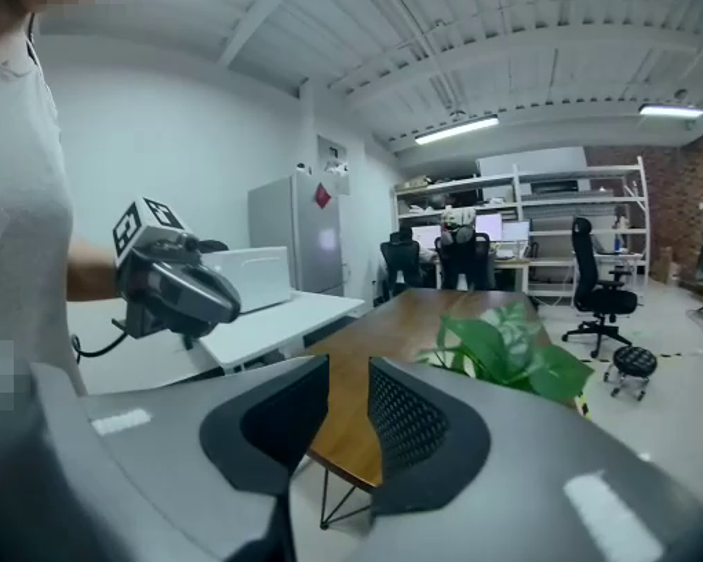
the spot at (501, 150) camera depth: 2585 millimeters
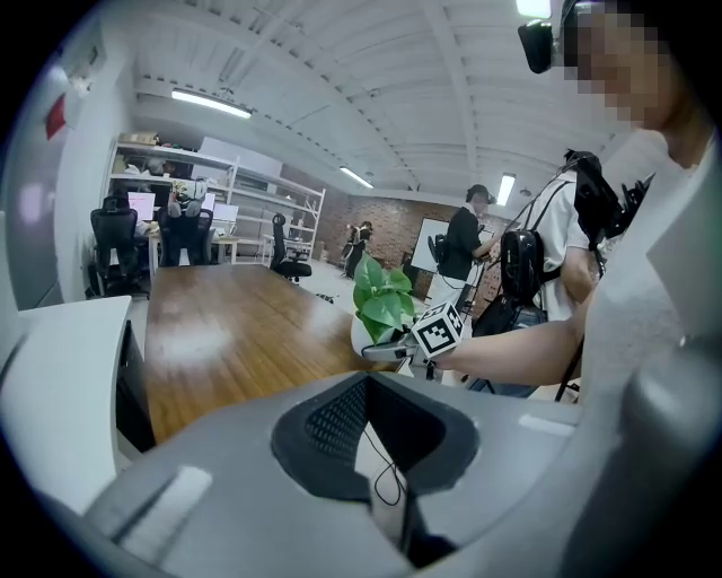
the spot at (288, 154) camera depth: 2994 millimeters
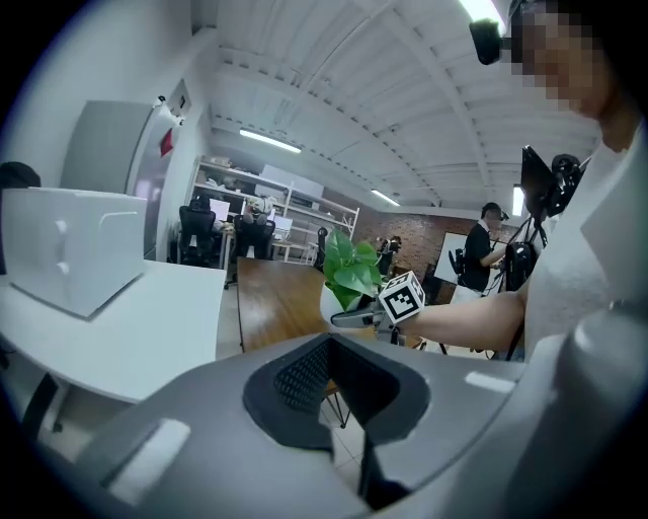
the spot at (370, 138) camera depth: 2139 millimeters
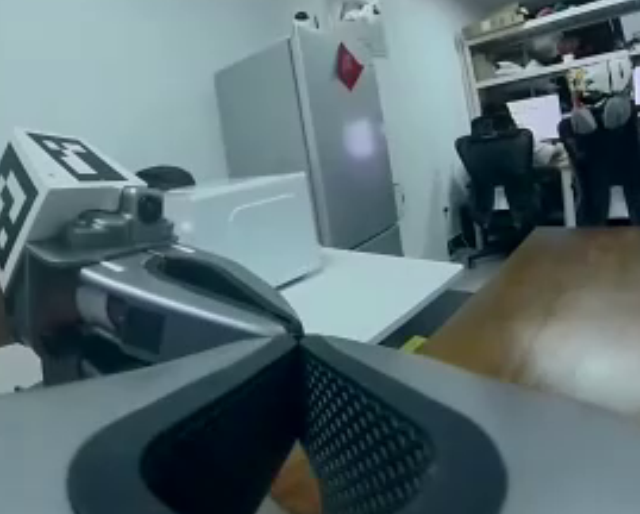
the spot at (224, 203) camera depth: 710 millimeters
